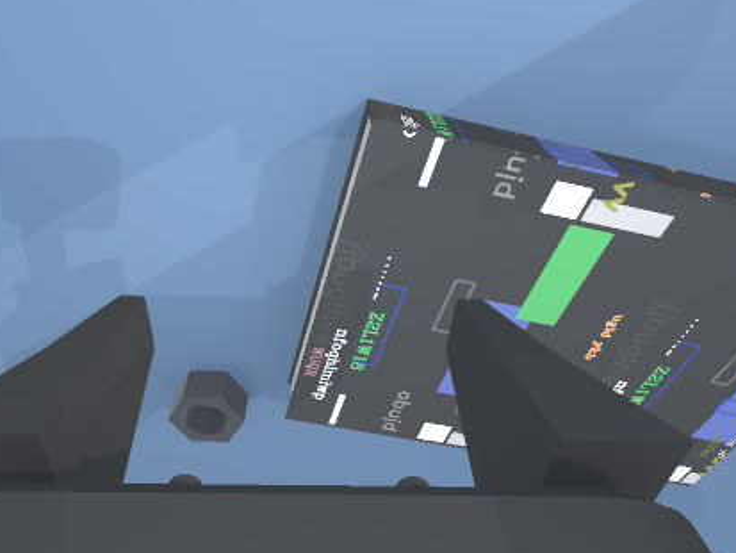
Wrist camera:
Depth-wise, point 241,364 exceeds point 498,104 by 5.9 cm.
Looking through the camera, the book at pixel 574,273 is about 19.2 cm away.
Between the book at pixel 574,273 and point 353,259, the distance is 7.9 cm.
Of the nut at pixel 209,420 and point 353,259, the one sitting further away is the nut at pixel 209,420.
